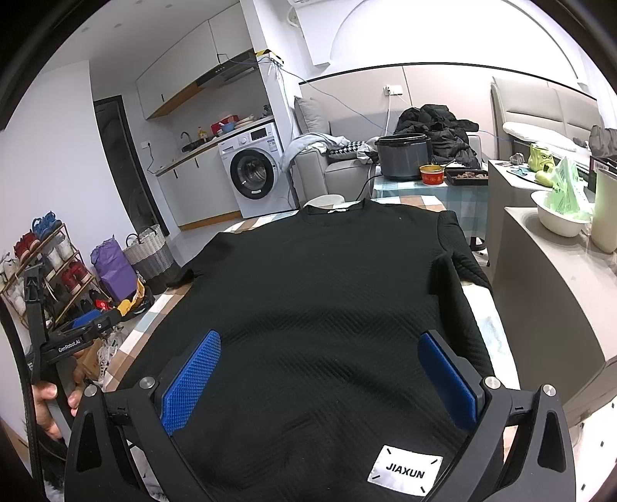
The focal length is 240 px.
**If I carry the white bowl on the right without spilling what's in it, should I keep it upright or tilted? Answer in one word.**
Upright

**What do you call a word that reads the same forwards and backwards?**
A palindrome

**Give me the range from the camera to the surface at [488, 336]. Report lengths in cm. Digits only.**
23.6

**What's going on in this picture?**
A black long-sleeved top is spread out on a checkered surface in a small home, with two blue-padded gripper fingers in front of it.

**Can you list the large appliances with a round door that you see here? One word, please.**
Washer

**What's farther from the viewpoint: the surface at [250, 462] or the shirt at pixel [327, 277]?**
shirt at pixel [327, 277]

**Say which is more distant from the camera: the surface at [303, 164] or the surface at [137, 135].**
surface at [137, 135]

